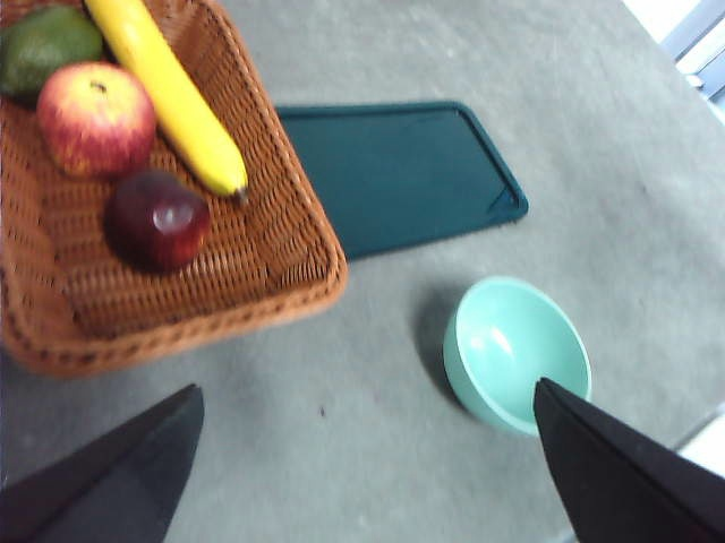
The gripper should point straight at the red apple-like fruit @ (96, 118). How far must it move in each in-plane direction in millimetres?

Pointing the fingers straight at the red apple-like fruit @ (96, 118) calls for a shift of 165 millimeters to the left and 49 millimeters up.

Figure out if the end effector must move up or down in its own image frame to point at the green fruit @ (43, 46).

In this camera frame, the fingers aim at the green fruit @ (43, 46) once they move up.

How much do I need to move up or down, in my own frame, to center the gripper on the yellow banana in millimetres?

The TCP, moving up or down in the tool frame to center on the yellow banana, needs to go 63 millimeters up.

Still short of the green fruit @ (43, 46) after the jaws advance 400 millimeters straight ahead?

no

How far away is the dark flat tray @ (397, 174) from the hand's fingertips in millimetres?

The distance from the fingertips to the dark flat tray is 401 millimeters.

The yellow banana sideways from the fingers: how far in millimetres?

The left/right gap between the gripper fingers and the yellow banana measures 143 millimeters to the left.

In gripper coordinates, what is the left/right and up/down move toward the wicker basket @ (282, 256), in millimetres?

In the gripper's own frame, pointing the fingers straight at the wicker basket @ (282, 256) calls for a shift of 66 millimeters to the left and 49 millimeters down.

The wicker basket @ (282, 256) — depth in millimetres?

The camera sees the wicker basket at a depth of 376 millimeters.

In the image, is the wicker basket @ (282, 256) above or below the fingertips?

The wicker basket @ (282, 256) appears above the fingertips in the image.

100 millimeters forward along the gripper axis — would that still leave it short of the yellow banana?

yes

